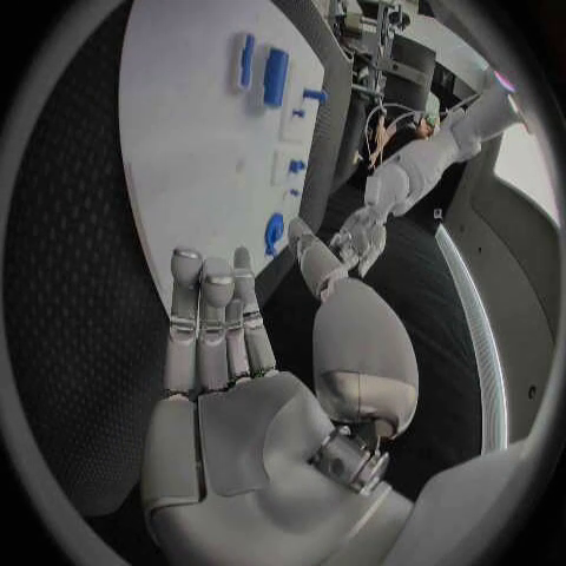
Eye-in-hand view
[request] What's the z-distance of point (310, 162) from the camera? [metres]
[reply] 0.39 metres.
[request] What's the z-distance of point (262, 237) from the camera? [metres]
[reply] 0.31 metres.
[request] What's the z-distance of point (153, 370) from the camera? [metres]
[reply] 0.17 metres.
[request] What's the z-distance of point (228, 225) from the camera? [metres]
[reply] 0.21 metres.
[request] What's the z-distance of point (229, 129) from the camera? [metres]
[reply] 0.14 metres.
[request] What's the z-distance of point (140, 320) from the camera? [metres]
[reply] 0.13 metres.
